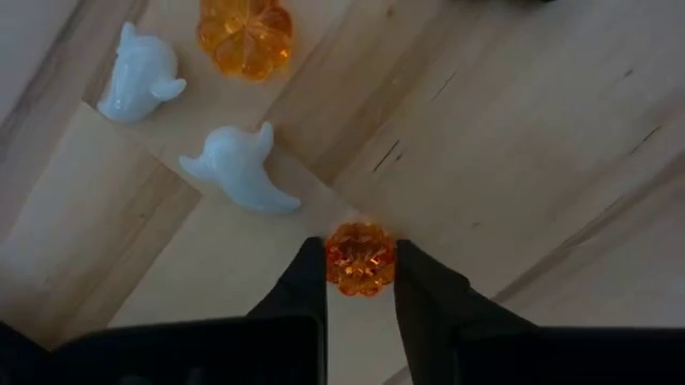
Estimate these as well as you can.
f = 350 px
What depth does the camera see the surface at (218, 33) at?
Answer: That's 7.9 centimeters.
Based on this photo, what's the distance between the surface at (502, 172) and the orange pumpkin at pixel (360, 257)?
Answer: ~4.3 centimeters
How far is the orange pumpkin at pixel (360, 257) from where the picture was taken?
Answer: 9.4 centimeters from the camera.
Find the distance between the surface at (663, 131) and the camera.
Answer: 8.3 centimeters or so.
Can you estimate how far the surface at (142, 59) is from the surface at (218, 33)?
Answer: Around 2.1 centimeters, point to point.
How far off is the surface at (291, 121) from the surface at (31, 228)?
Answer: My estimate is 8.8 centimeters.
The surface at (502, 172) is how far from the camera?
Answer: About 8.9 centimeters.
